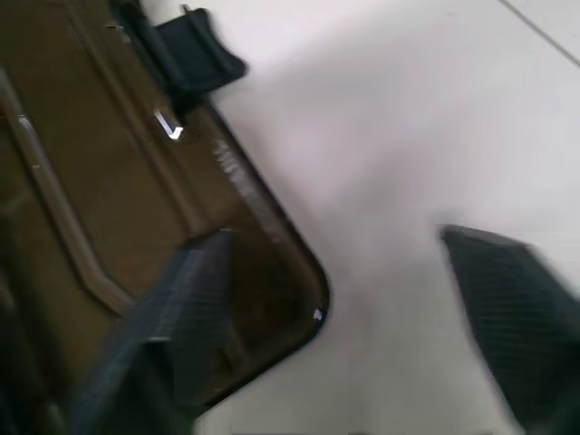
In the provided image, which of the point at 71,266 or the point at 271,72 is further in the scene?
the point at 271,72

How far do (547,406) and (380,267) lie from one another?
5.0cm

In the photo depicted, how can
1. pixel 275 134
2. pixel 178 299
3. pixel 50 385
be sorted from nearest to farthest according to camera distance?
1. pixel 178 299
2. pixel 50 385
3. pixel 275 134

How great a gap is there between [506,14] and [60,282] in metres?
0.190

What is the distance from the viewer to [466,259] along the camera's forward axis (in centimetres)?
8.7

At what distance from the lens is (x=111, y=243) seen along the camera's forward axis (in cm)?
10.5

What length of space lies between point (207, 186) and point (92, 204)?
0.036 meters

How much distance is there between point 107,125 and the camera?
0.388ft

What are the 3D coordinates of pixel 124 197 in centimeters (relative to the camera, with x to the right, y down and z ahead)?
(-5.1, -0.7, 11.0)

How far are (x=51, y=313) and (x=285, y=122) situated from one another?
0.092 meters

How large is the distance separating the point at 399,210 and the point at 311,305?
4.2cm

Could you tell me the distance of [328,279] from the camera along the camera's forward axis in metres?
0.102

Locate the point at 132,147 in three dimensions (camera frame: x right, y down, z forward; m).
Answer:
(-0.051, -0.023, 0.116)

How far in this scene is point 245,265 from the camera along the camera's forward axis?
0.331ft

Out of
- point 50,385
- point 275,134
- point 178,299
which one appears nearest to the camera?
point 178,299

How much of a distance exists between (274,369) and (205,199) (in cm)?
5.3

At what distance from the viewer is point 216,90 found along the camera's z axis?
0.125 metres

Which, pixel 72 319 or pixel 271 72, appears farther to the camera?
pixel 271 72

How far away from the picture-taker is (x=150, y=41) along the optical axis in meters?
0.127

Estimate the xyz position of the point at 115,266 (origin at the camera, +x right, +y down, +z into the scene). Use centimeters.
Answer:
(-5.0, 1.4, 10.3)

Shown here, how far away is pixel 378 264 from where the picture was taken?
0.345ft

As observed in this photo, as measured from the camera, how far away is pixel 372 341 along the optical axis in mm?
93

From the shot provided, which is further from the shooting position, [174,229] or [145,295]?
[174,229]
